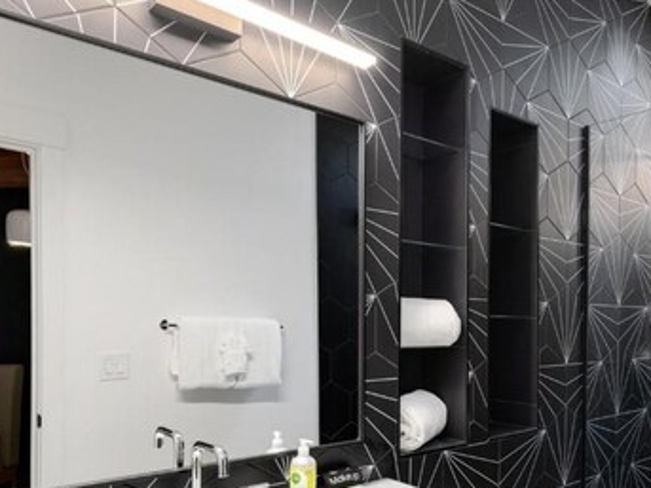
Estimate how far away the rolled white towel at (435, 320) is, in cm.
198.1
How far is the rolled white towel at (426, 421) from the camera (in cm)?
194.7
